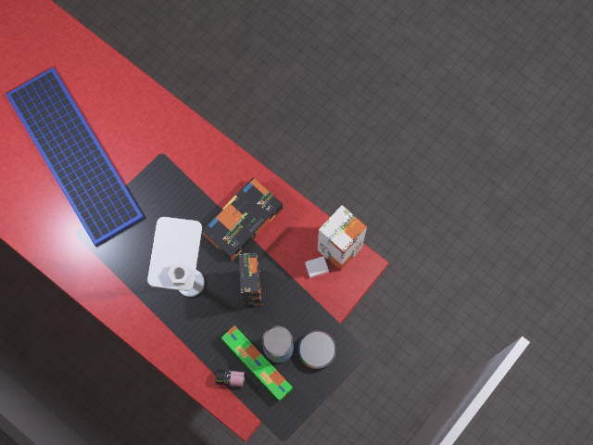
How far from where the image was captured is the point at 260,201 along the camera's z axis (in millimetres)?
2490

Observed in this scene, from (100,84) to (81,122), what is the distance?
0.359 ft

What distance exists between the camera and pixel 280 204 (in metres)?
2.488

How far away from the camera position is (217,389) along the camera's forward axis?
7.984 feet

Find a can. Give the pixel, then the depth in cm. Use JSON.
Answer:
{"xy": [317, 349], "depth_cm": 241.7}

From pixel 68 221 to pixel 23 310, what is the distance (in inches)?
37.40

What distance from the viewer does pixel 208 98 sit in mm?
3546

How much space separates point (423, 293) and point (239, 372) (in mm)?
1107

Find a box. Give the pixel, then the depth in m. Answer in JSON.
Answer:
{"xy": [257, 363], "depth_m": 2.407}

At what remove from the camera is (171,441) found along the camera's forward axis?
10.769ft

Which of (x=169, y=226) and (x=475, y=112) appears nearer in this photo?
(x=169, y=226)

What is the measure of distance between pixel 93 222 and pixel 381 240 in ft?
3.865

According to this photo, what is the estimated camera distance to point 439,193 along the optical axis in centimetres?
346.4

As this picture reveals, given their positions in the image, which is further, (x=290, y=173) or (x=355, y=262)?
(x=290, y=173)

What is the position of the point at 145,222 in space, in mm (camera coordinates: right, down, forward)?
(-351, -1, 2527)

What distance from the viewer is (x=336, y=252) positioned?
2363mm

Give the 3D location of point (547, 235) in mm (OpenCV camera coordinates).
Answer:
(789, 42, 3429)

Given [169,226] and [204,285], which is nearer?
[169,226]

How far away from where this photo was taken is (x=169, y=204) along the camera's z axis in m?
2.536
